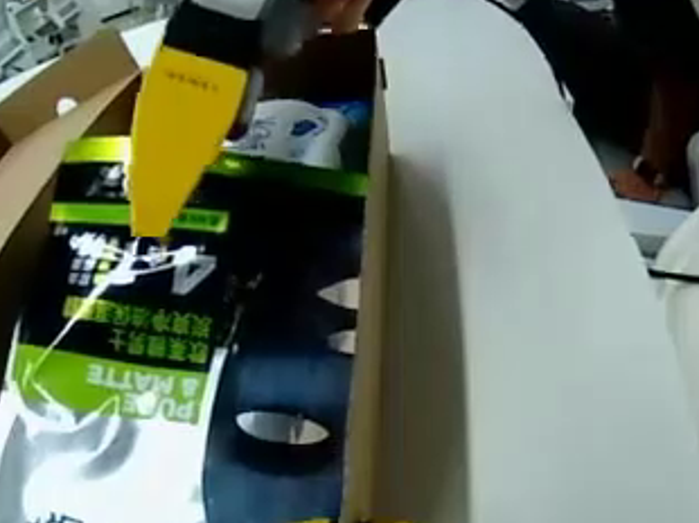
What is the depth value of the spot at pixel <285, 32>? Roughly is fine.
0.16 metres
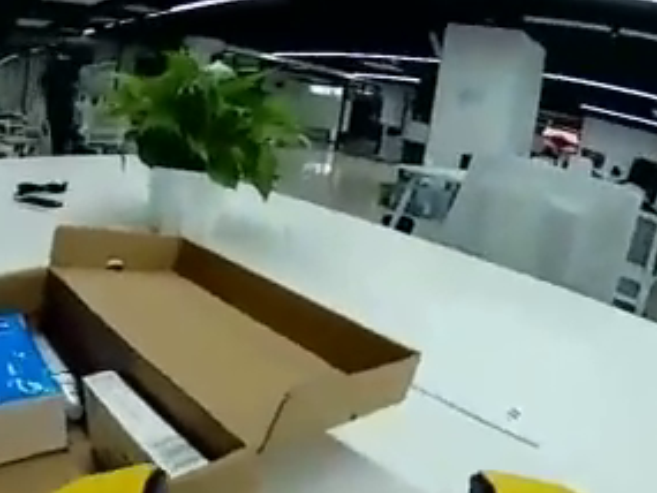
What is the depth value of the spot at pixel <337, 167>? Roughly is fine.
5.34 metres
